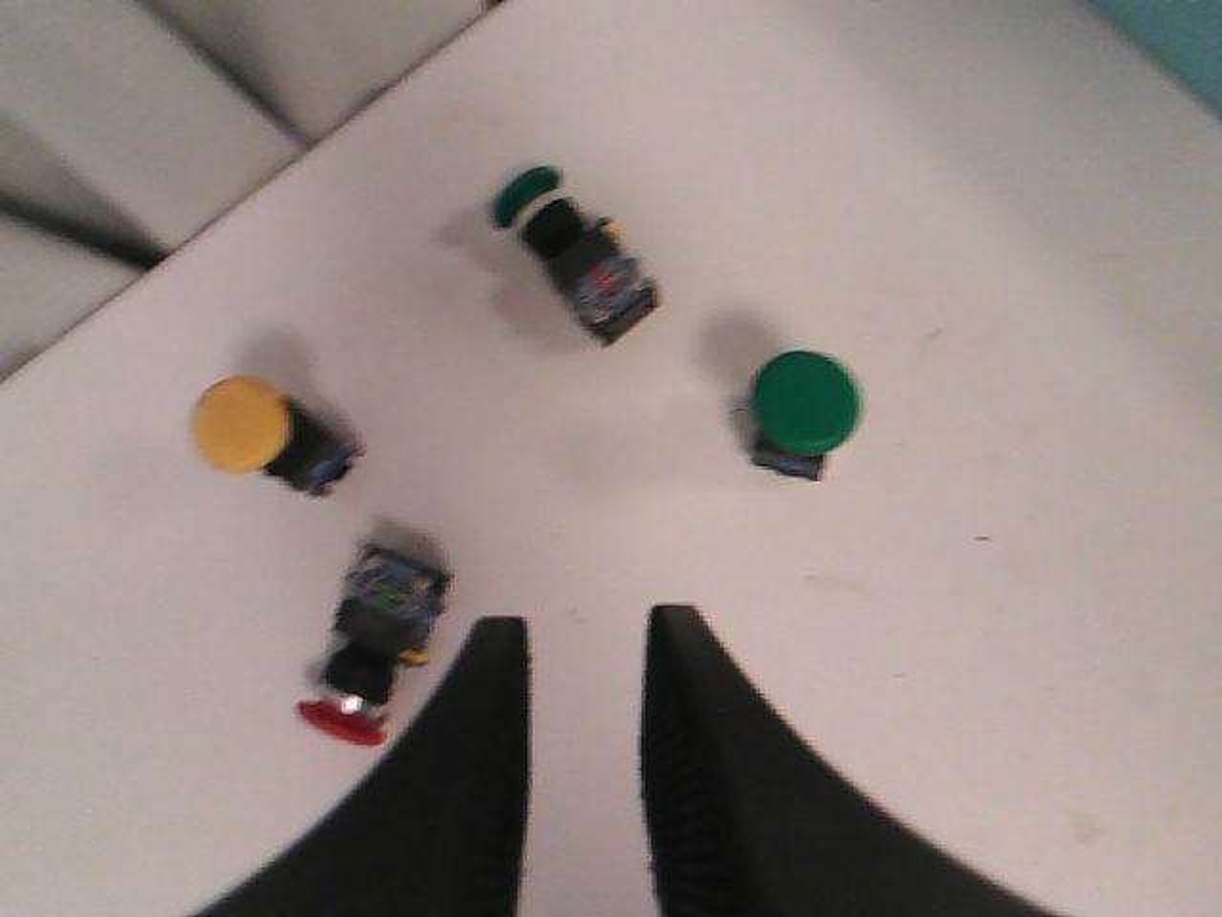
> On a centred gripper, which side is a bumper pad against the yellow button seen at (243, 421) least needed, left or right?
right
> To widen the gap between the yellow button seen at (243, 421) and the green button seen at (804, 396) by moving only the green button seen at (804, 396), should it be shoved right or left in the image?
right
